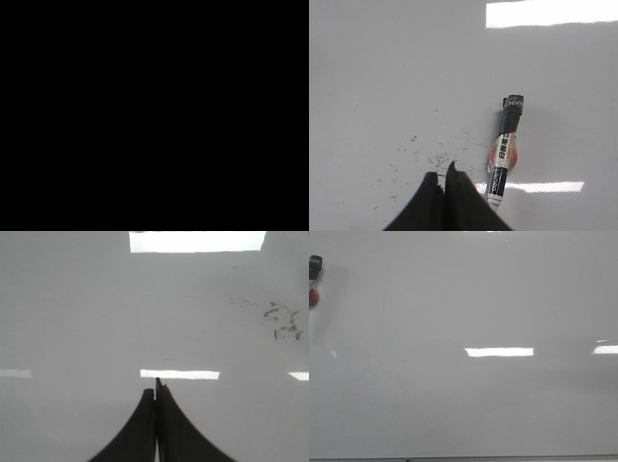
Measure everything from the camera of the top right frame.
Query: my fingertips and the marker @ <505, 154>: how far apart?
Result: Something like 21.0 cm.
